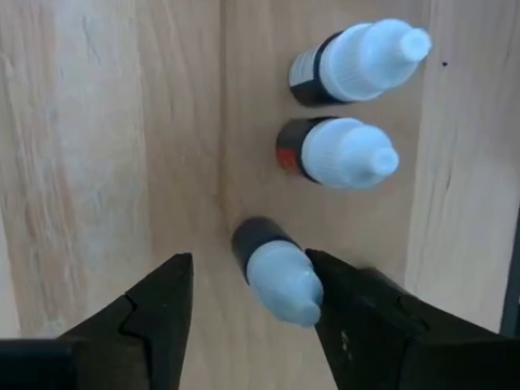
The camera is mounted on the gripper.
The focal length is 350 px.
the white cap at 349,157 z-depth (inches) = 3
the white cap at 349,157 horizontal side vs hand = right
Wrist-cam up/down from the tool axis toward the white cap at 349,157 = up
